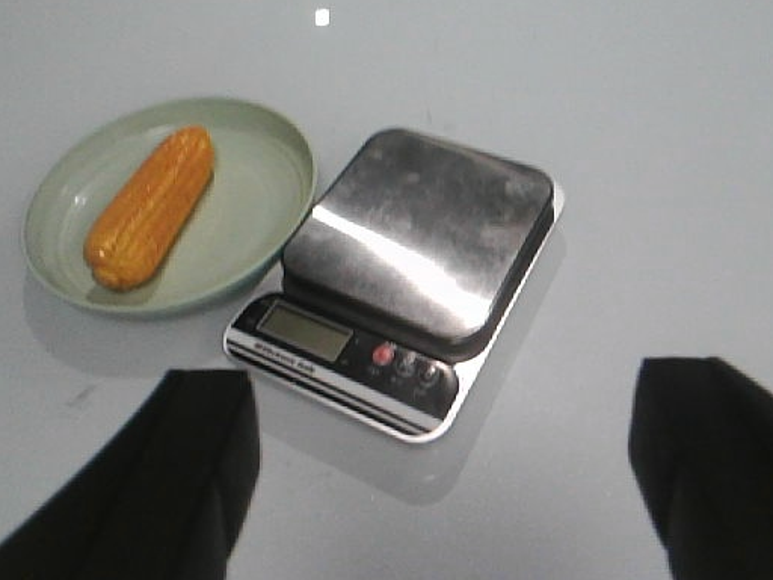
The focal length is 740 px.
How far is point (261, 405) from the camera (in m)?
0.431
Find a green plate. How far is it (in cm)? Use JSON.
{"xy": [258, 195], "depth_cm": 53.7}
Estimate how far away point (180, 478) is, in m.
0.086
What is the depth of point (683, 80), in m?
0.612
